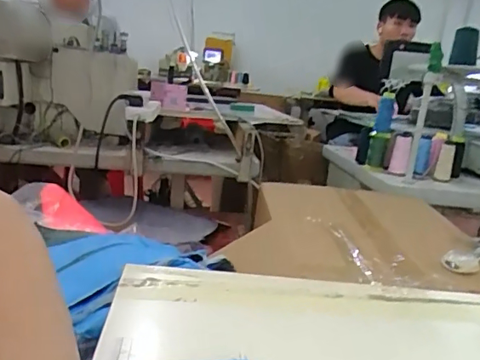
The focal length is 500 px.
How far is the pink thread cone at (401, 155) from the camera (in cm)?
135.7
